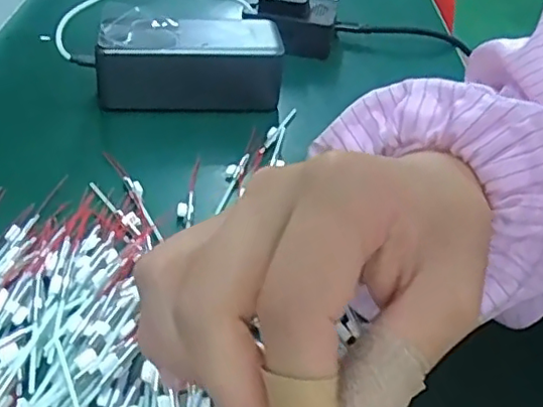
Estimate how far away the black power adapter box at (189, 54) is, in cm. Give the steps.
Endpoints: (94, 62), (282, 62)
Real span ≈ 13.8 cm
Span in pixels = 282 − 94 = 188 px
Focal length ≈ 610 px
Distance = focal length × real span / span in pixels = 610 × 13.8 / 188 = 44.8 cm
